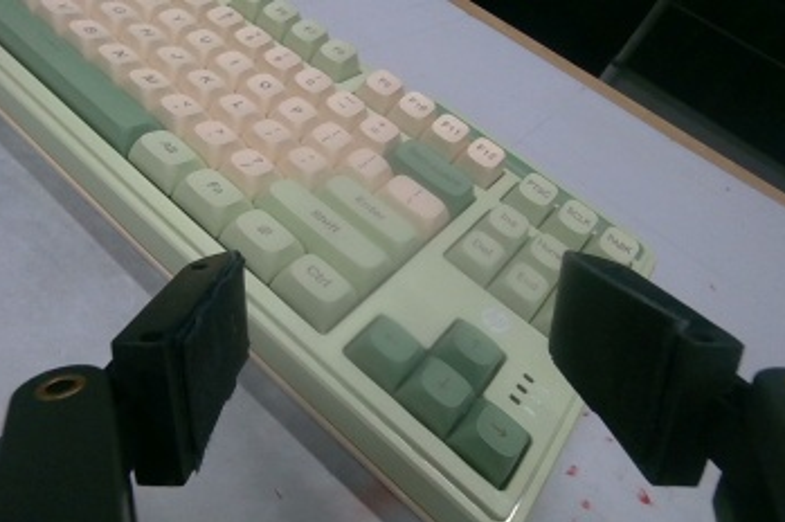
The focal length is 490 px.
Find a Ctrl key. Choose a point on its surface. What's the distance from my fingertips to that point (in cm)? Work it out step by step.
Where the fingertips would meet: at (399, 298), depth: about 11.2 cm
Ctrl key: at (311, 286), depth: about 14.6 cm
Forward = object depth - fingertip depth = 14.6 - 11.2 = 3.4 cm
Right of the fingertips: about -2.4 cm
Down from the fingertips: about -0.1 cm
Distance = sqrt(forward^2 + right^2 + down^2) = sqrt(3.4^2 + (-2.4)^2 + (-0.1)^2) = 4.2 cm
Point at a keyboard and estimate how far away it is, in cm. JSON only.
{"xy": [244, 142], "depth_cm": 18.6}
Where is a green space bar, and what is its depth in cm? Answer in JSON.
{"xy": [79, 84], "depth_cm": 17.5}
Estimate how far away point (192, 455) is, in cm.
7.2
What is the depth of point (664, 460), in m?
0.073
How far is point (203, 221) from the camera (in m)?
0.158
